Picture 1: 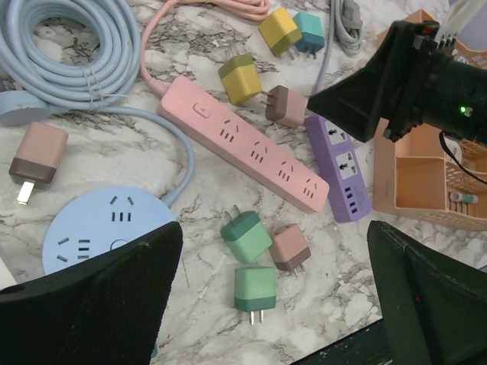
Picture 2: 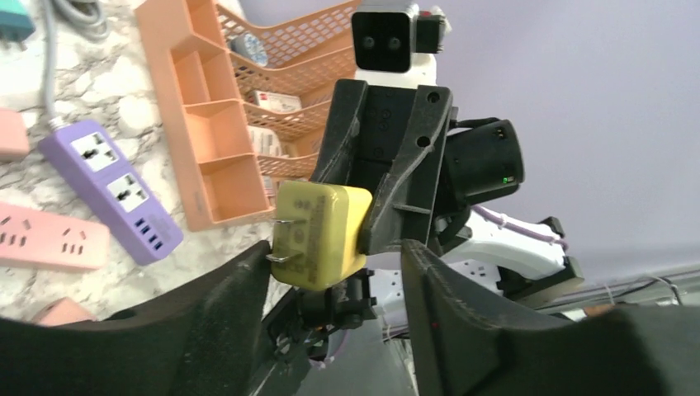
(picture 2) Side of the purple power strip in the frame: left.
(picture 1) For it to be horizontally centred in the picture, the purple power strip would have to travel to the left.
